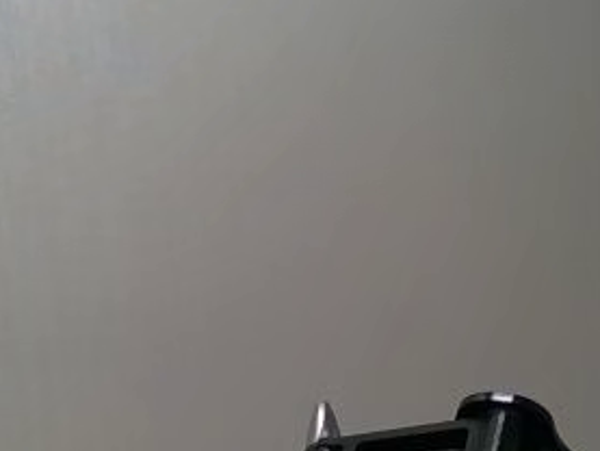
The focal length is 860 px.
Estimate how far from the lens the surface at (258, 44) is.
About 43.7 cm.
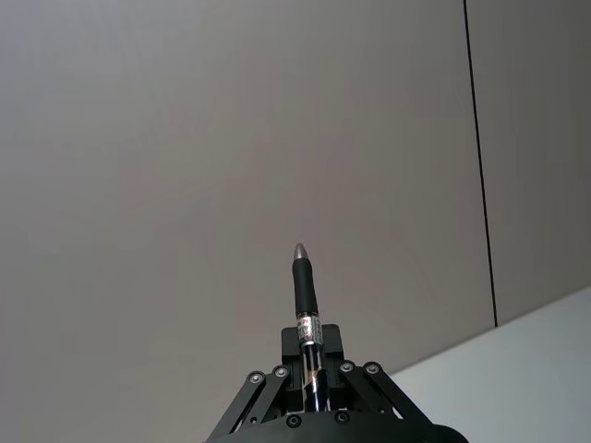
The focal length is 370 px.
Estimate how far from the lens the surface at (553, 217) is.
About 52.0 cm.
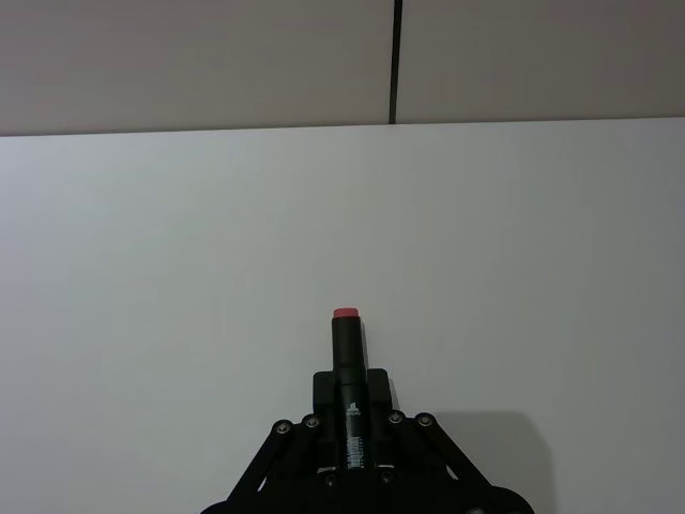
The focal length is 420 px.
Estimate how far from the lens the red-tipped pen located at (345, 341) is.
About 16.9 cm.
